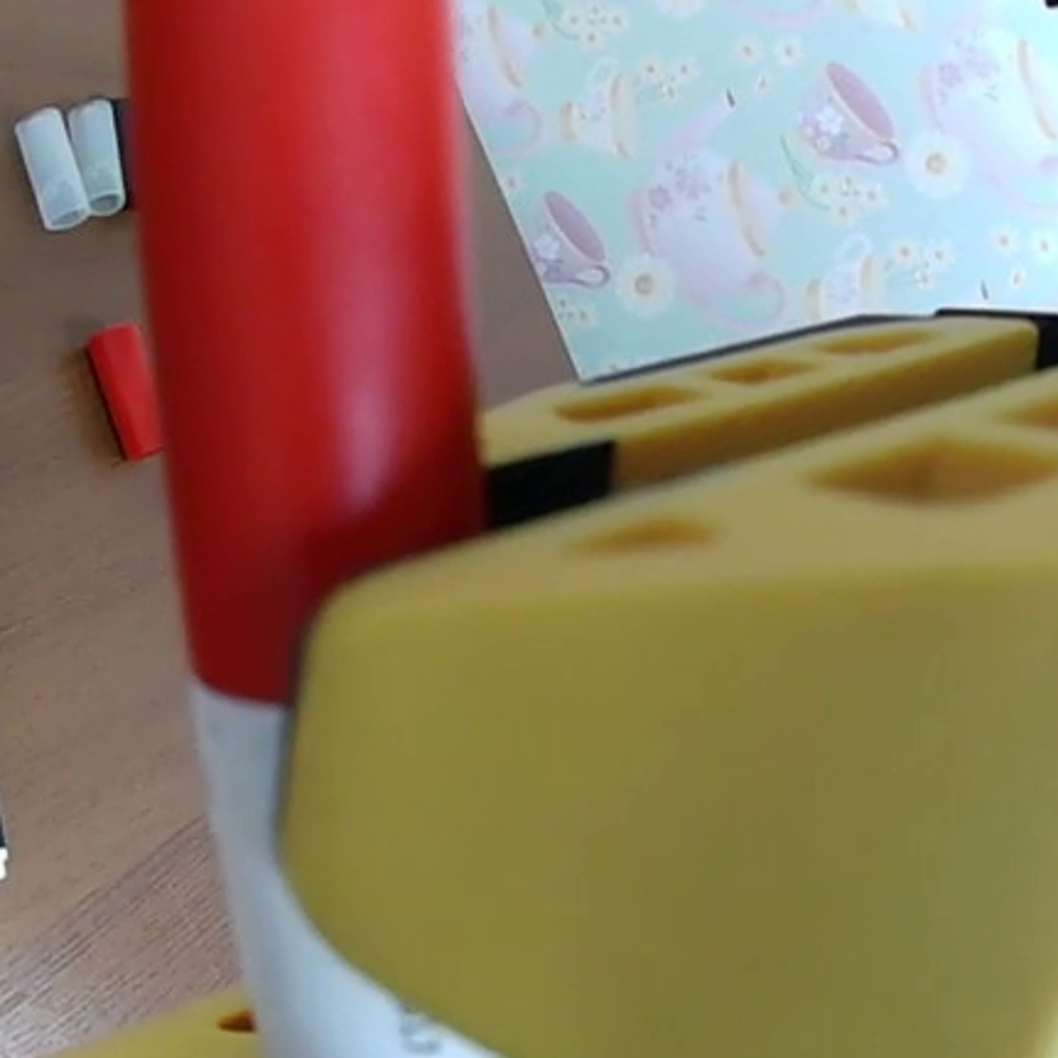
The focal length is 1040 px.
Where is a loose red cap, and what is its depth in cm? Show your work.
Location: (121, 391)
Edge pixels: (108, 327), (151, 455)
Apparent span = sqrt((151 - 108)^2 + (455 - 327)^2) = 135 px
True span ≈ 3.9 cm
Depth = focal length * true span / apparent span = 1040 * 3.9 / 135 = 30.0 cm
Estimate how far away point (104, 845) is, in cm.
24.3
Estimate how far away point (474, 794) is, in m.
0.036
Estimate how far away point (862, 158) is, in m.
0.557
